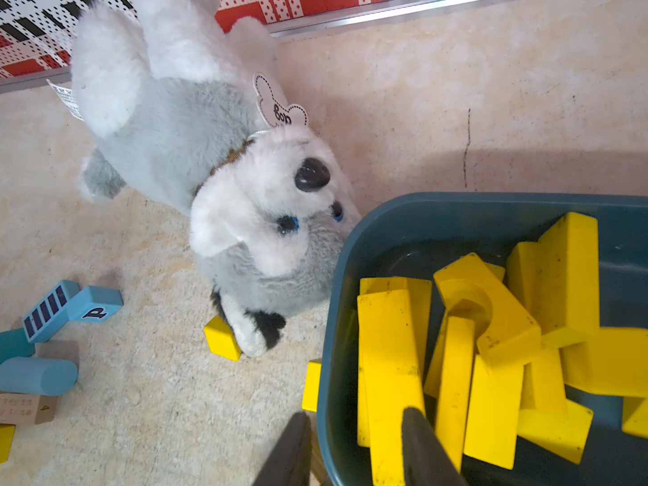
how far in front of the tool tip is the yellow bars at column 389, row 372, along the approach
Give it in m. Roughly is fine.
Roughly 0.06 meters
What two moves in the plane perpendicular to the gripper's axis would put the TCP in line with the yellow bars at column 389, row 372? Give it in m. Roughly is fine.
0.02 meters right, 0.03 meters down
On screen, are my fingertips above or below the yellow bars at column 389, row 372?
Below
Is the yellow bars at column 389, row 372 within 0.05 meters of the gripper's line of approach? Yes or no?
Yes
